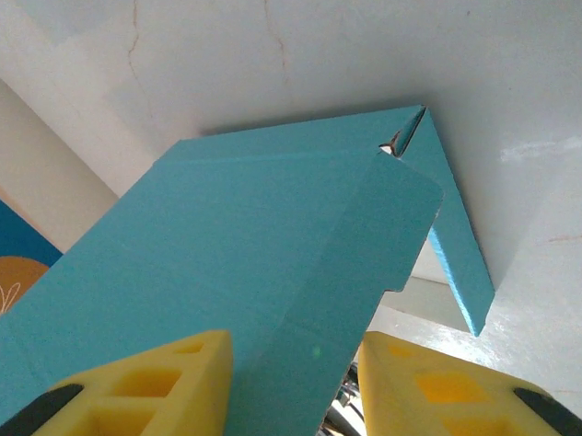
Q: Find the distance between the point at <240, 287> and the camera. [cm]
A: 11.6 centimeters
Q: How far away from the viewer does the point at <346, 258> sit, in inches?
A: 4.2 inches
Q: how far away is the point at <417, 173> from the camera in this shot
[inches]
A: 4.9 inches
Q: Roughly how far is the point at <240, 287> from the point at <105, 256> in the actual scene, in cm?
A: 10.4 centimeters
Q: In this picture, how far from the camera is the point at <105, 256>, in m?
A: 0.184 meters
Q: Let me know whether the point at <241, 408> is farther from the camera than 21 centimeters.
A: No
